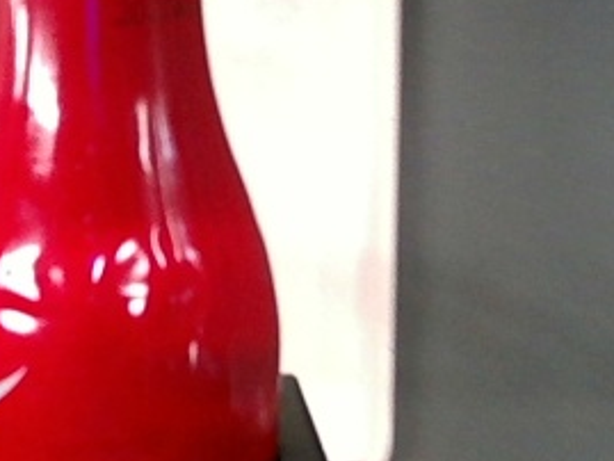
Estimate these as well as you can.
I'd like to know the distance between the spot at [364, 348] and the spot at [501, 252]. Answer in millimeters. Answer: 52 millimeters.
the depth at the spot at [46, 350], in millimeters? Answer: 104 millimeters.
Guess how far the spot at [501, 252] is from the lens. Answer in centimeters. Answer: 28.4 centimeters.
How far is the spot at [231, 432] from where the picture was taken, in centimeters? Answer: 11.7 centimeters.
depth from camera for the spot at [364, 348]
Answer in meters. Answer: 0.293 meters.
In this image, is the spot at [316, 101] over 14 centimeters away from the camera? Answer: Yes.
